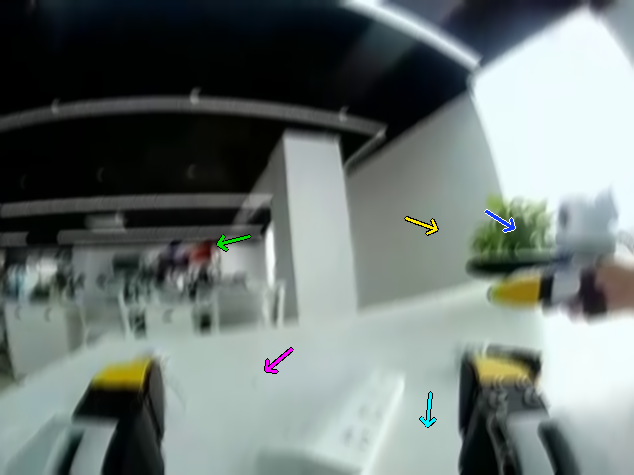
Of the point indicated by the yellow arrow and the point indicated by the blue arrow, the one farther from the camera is the point indicated by the yellow arrow.
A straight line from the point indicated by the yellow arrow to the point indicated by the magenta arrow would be 8.4 ft long.
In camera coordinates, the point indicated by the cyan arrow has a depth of 0.7 ft.
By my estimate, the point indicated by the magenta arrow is 1.4 ft from the camera.
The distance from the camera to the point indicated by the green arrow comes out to 17.0 ft.
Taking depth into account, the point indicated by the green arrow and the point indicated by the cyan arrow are 17.6 ft apart.
